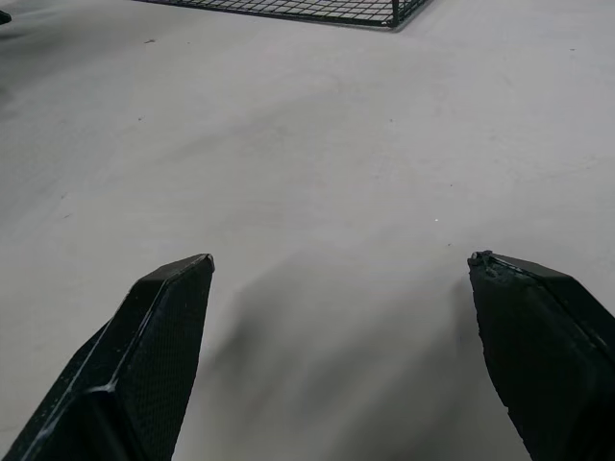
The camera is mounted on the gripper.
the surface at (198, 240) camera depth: 14 cm
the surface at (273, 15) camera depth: 30 cm
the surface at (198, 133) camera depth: 19 cm
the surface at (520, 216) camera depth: 13 cm
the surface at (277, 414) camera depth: 10 cm
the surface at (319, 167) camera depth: 16 cm
